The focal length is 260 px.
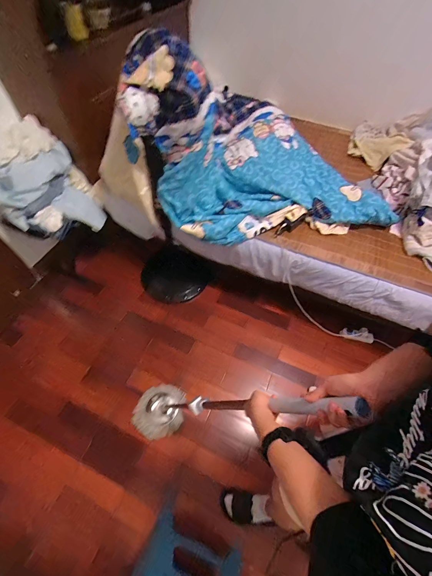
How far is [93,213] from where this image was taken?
1.499 meters

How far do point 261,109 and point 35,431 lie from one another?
7.396 feet

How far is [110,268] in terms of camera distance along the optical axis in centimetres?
181.3

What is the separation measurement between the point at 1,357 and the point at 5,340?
9.8cm

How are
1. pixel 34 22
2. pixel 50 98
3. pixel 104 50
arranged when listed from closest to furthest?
1. pixel 34 22
2. pixel 50 98
3. pixel 104 50

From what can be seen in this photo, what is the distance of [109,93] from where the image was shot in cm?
143.5

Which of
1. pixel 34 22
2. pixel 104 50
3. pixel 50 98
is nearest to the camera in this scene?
pixel 34 22

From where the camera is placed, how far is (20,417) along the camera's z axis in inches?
55.70

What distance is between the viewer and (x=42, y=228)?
1.313 metres

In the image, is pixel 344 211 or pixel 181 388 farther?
pixel 181 388

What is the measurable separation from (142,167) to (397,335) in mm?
1631

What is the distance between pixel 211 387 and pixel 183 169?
1080 millimetres

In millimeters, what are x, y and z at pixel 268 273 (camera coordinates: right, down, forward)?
(275, -74, 1364)

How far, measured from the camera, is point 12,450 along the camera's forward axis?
132.2cm

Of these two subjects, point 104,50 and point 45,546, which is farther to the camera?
point 104,50

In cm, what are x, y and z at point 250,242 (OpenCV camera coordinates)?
(16.8, -22.1, 126.1)

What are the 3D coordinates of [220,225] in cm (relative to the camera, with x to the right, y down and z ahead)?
(2.1, -30.1, 124.1)

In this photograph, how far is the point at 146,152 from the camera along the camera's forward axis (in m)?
1.057

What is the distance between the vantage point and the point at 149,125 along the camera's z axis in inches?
41.10

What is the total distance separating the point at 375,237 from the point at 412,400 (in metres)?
1.120

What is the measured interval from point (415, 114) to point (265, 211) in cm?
156.5

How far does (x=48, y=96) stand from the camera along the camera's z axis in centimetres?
117.8

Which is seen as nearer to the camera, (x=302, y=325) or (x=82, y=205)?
(x=82, y=205)
